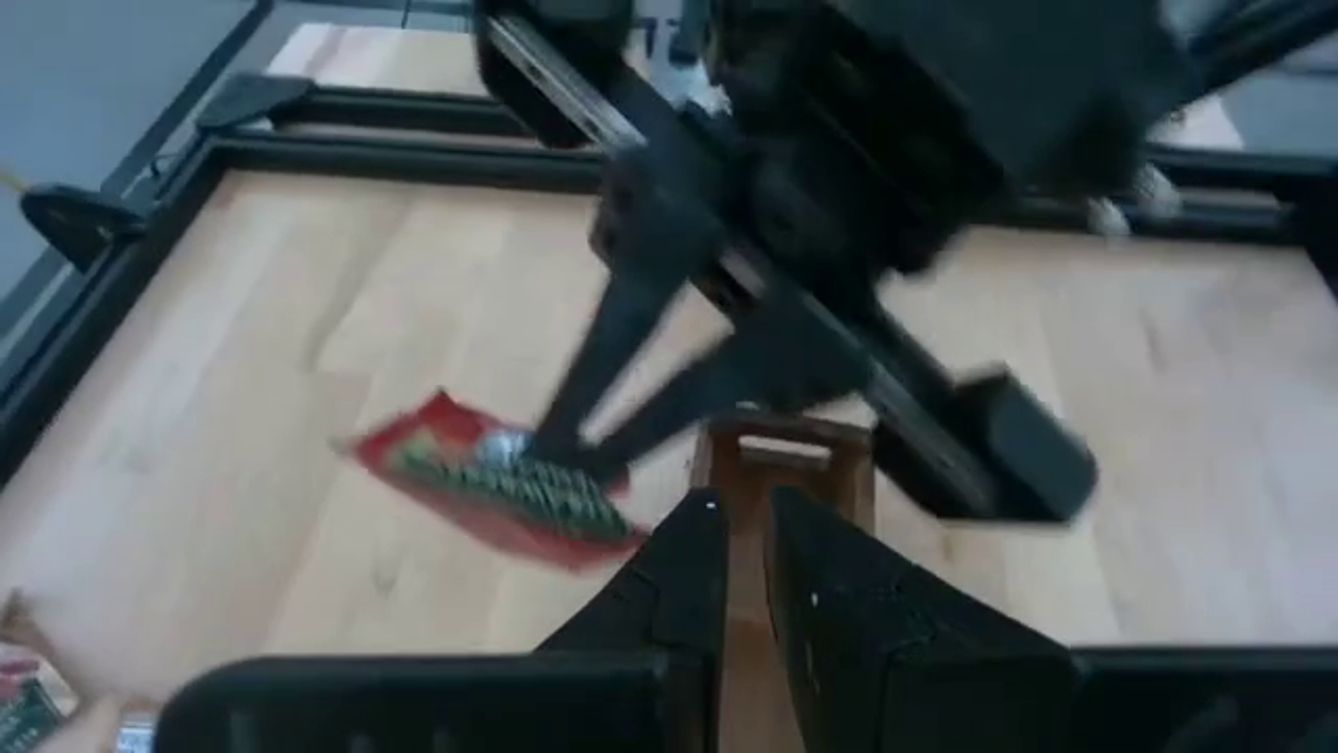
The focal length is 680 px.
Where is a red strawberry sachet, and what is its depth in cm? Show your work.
Location: (527, 503)
Edge pixels: (471, 535), (519, 456)
Apparent span = √((519 - 471)² + (535 - 456)²) = 92 px
Actual span ≈ 2.1 cm
Depth = focal length × actual span / apparent span = 680 × 2.1 / 92 = 15.5 cm
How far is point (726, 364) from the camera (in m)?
0.15
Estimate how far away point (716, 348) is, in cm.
15.0
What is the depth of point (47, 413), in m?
0.35
